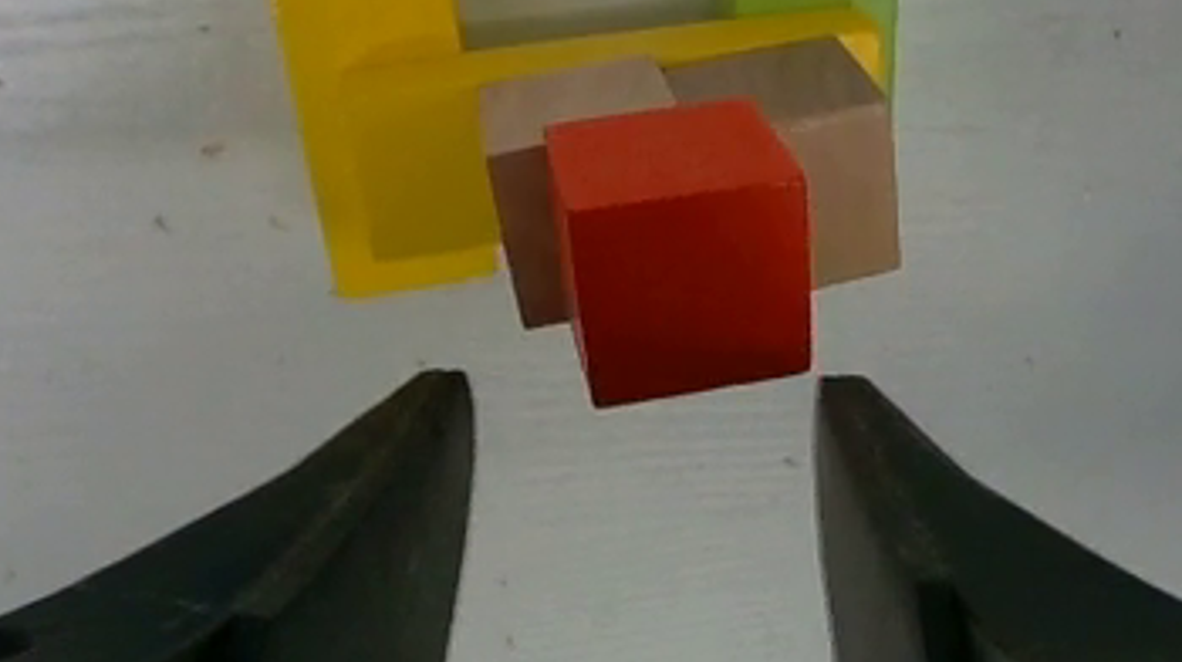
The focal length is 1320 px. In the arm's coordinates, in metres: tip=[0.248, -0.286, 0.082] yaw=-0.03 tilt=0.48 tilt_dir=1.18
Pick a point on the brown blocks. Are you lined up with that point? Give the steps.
Brown blocks: pixel (849, 167)
Where the gripper would land: (554, 190)
Offset right in the image: about 0.031 m
Offset up in the image: about 0.025 m
Image right, in the arm's axes = (cos(yaw), sin(yaw)) = (cos(-0.03), sin(-0.03)) = (1.000, -0.030)
Image up, in the arm's axes = (-sin(yaw), cos(yaw)) = (0.030, 1.000)
Move = offset right * image right + offset up * image up = 0.031 * (1.000, -0.030) + 0.025 * (0.030, 1.000) = (0.032, 0.024) m
New position = tip + move = (0.248, -0.286) + (0.032, 0.024) = (0.280, -0.262) m
Distance to move = sqrt(0.032^2 + 0.024^2) = 0.040 m
Lined up (within 0.02 m)? 0.040 >= 0.02, so no
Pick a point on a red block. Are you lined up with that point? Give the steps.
Red block: pixel (683, 255)
Where the gripper would land: (554, 190)
Offset right in the image: about 0.006 m
Offset up in the image: about 0.024 m (measured parallel to the ground, though from here the point appears below the landing spot)
Image right, in the arm's axes = (cos(yaw), sin(yaw)) = (cos(-0.03), sin(-0.03)) = (1.000, -0.030)
Image up, in the arm's axes = (-sin(yaw), cos(yaw)) = (0.030, 1.000)
Move = offset right * image right + offset up * image up = 0.006 * (1.000, -0.030) + 0.024 * (0.030, 1.000) = (0.007, 0.024) m
New position = tip + move = (0.248, -0.286) + (0.007, 0.024) = (0.255, -0.262) m
Distance to move = sqrt(0.007^2 + 0.024^2) = 0.025 m
Lined up (within 0.02 m)? 0.025 >= 0.02, so no
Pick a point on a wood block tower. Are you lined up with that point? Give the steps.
Wood block tower: pixel (619, 150)
Where the gripper would land: (554, 190)
Offset right in the image: about 0.001 m
Offset up in the image: about 0.033 m
Image right, in the arm's axes = (cos(yaw), sin(yaw)) = (cos(-0.03), sin(-0.03)) = (1.000, -0.030)
Image up, in the arm's axes = (-sin(yaw), cos(yaw)) = (0.030, 1.000)
Move = offset right * image right + offset up * image up = 0.001 * (1.000, -0.030) + 0.033 * (0.030, 1.000) = (0.002, 0.033) m
New position = tip + move = (0.248, -0.286) + (0.002, 0.033) = (0.250, -0.253) m
Distance to move = sqrt(0.002^2 + 0.033^2) = 0.033 m
Lined up (within 0.02 m)? 0.033 >= 0.02, so no
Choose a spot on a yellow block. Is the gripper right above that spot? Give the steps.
Yellow block: pixel (363, 119)
Where the gripper would land: (554, 190)
Offset right in the image: about -0.030 m
Offset up in the image: about 0.027 m
Image right, in the arm's axes = (cos(yaw), sin(yaw)) = (cos(-0.03), sin(-0.03)) = (1.000, -0.030)
Image up, in the arm's axes = (-sin(yaw), cos(yaw)) = (0.030, 1.000)
Move = offset right * image right + offset up * image up = -0.030 * (1.000, -0.030) + 0.027 * (0.030, 1.000) = (-0.029, 0.028) m
New position = tip + move = (0.248, -0.286) + (-0.029, 0.028) = (0.219, -0.258) m
Distance to move = sqrt((-0.029)^2 + 0.028^2) = 0.040 m
Lined up (within 0.02 m)? 0.040 >= 0.02, so no
